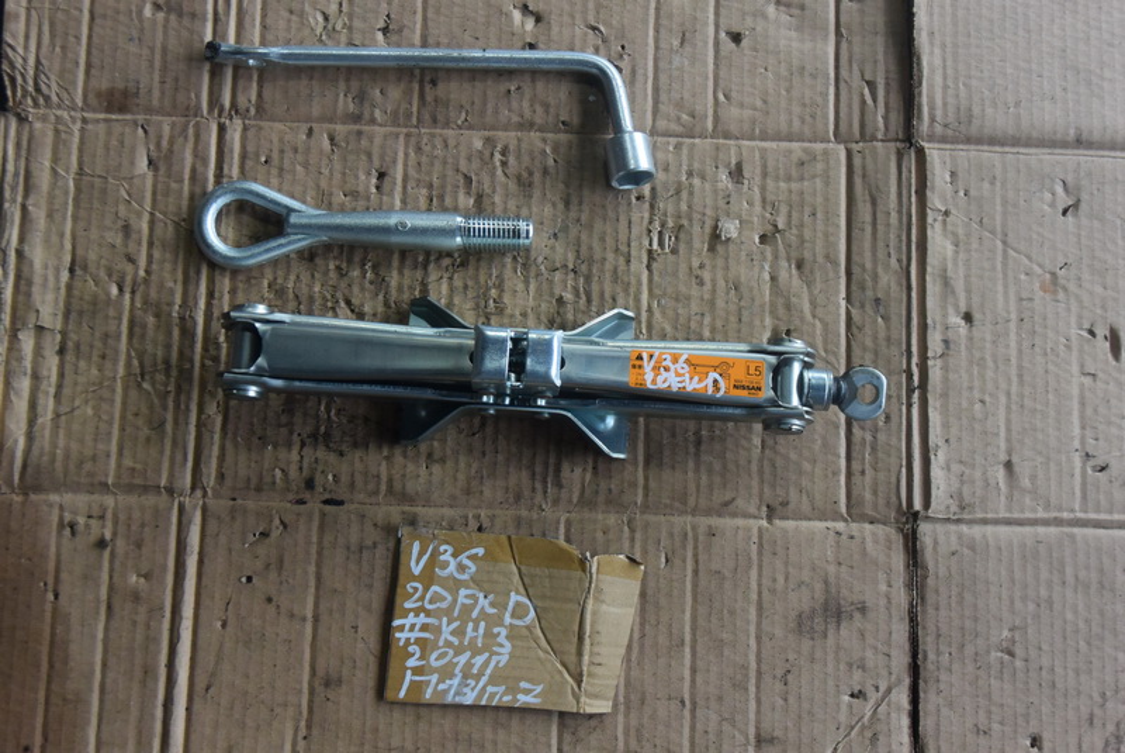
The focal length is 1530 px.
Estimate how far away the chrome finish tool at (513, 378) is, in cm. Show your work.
Edge pixels: (230, 361), (886, 398)
Real size parallel to the image plane ≈ 39.1 cm
Apparent size = √((886 - 230)² + (398 - 361)²) = 657 px
Distance = focal length × real size / apparent size = 1530 × 39.1 / 657 = 91.1 cm
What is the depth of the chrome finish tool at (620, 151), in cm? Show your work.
Edge pixels: (207, 43), (650, 182)
Real size parallel to the image plane ≈ 29.0 cm
Apparent size = √((650 - 207)² + (182 - 43)²) = 464 px
Distance = focal length × real size / apparent size = 1530 × 29.0 / 464 = 95.6 cm
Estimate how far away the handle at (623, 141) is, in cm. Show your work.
Edge pixels: (208, 43), (653, 181)
Real size parallel to the image plane ≈ 29.1 cm
Apparent size = √((653 - 208)² + (181 - 43)²) = 466 px
Distance = focal length × real size / apparent size = 1530 × 29.1 / 466 = 95.5 cm
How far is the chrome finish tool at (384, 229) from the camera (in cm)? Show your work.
Edge pixels: (195, 225), (532, 225)
Real size parallel to the image plane ≈ 20.9 cm
Apparent size = 532 - 195 = 337 px
Distance = focal length × real size / apparent size = 1530 × 20.9 / 337 = 94.9 cm
